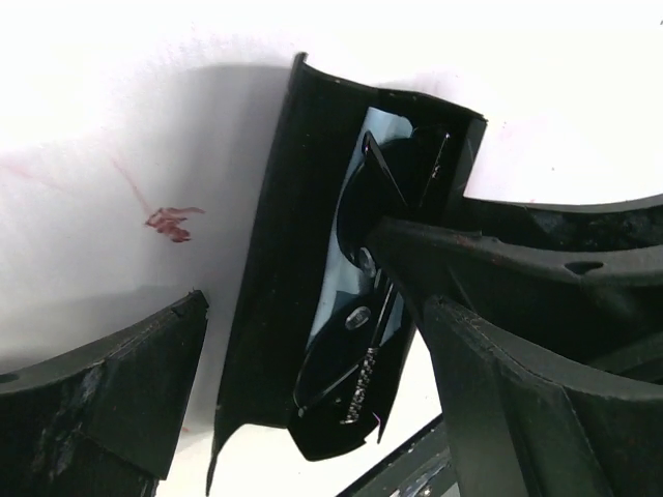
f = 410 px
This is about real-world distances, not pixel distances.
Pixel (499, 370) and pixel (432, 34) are 14.0cm apart.
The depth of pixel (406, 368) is 26.5cm.
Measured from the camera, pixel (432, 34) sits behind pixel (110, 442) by 8.0cm.
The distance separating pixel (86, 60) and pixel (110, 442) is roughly 9.3cm.
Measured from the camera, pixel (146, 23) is 10.7cm away.
